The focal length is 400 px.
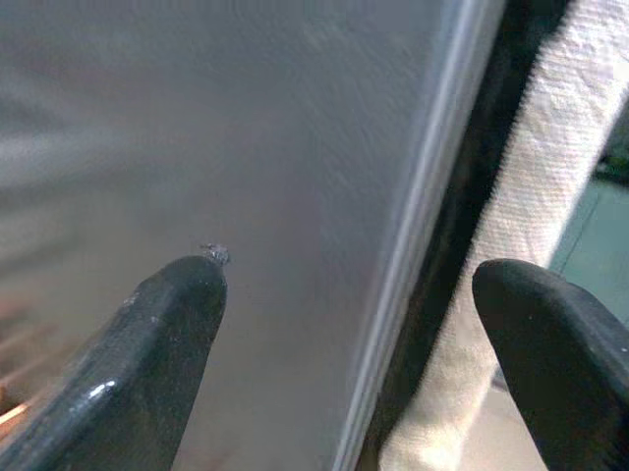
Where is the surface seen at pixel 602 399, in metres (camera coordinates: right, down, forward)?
(0.041, 0.023, 0.059)

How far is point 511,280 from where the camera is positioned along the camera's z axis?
8.7 centimetres

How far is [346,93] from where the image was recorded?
0.11 m

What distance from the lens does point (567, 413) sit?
0.07 meters

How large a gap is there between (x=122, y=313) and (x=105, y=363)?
0.01 meters

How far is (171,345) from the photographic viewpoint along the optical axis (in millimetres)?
68

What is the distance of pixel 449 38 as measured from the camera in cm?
9.5

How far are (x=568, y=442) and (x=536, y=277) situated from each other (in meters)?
0.03

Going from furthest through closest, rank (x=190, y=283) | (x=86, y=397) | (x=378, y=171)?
(x=378, y=171), (x=190, y=283), (x=86, y=397)

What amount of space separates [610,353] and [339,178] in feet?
0.26

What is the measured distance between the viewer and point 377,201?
0.12 meters

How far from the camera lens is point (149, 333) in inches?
2.55

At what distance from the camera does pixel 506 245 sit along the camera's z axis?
0.12 m

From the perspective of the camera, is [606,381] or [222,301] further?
[222,301]

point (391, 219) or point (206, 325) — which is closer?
point (206, 325)

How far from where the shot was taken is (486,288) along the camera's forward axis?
3.73 inches

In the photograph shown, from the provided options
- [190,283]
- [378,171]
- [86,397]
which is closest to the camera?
[86,397]

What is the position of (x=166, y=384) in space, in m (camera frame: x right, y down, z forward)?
(-0.025, 0.024, 0.066)

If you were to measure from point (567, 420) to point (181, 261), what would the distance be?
80 mm

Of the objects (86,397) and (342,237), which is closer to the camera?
(86,397)

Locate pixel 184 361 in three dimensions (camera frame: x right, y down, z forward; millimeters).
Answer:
(-25, 22, 74)

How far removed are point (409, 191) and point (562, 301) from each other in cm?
5.1

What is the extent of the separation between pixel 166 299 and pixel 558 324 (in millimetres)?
68
